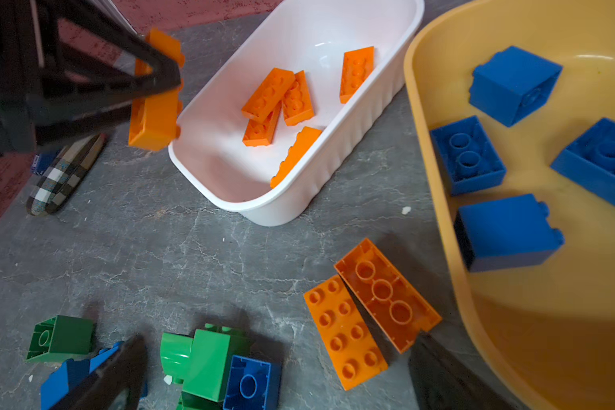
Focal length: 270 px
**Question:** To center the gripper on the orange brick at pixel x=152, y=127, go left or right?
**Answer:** left

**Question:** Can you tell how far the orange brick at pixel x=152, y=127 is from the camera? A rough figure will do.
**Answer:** 161 mm

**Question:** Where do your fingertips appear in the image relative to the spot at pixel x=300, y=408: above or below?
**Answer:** above

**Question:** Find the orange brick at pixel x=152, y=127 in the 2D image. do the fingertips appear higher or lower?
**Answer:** lower

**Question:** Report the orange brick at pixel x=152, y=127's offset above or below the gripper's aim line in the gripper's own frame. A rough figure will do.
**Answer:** up 51 mm

